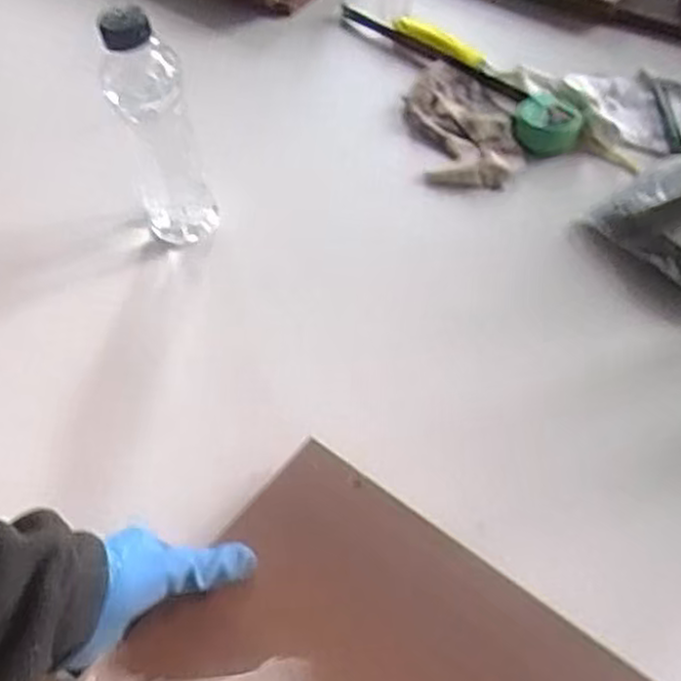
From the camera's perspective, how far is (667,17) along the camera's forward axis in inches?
39.02

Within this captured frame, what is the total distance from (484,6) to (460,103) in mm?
300

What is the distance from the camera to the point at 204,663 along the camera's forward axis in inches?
17.96

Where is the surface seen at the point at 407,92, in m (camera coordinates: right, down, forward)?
(0.079, -0.294, 0.873)

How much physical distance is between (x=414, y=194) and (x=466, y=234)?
0.252 feet

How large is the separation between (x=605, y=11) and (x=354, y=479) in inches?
31.45

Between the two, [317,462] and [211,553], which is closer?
[211,553]

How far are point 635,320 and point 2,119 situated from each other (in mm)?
849

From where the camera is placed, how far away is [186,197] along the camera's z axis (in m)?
0.74

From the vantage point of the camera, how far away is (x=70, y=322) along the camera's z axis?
28.07 inches

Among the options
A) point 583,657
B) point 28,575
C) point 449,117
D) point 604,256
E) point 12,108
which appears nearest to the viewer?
point 28,575

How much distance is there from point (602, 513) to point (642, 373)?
141 mm

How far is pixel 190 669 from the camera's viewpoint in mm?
454

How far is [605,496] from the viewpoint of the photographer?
0.56 m

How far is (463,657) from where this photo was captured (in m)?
0.46

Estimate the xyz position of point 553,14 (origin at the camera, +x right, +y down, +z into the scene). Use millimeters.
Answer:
(304, -465, 1051)

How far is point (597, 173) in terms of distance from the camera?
76.4 cm

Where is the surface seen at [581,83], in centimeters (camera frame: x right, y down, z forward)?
(27.4, -29.2, 83.8)

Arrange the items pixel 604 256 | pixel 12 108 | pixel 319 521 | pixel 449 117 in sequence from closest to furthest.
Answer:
pixel 319 521
pixel 604 256
pixel 449 117
pixel 12 108

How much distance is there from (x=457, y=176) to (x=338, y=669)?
0.51 metres

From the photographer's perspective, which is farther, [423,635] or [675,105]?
[675,105]

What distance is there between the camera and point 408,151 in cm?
82.1

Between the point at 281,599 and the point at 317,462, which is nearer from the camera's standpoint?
the point at 281,599
